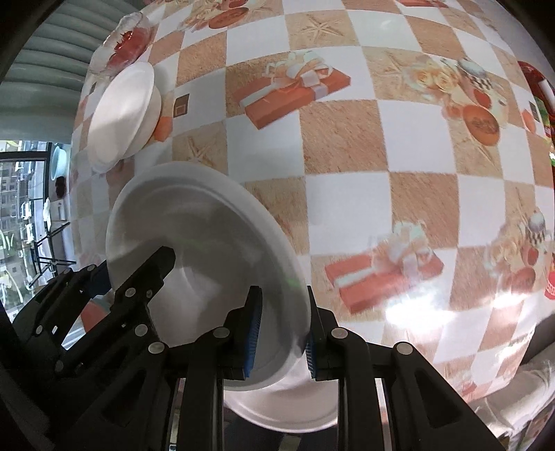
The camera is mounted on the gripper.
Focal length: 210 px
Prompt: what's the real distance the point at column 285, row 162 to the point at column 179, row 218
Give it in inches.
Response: Just about 3.6 in.

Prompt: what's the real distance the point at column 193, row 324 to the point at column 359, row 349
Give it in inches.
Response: Just about 5.0 in.

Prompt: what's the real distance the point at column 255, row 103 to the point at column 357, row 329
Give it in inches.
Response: Just about 8.6 in.

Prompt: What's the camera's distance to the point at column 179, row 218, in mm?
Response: Depth: 121 mm.

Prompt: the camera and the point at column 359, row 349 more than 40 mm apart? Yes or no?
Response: yes

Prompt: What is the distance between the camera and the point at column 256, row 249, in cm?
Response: It's about 11.8 cm away.

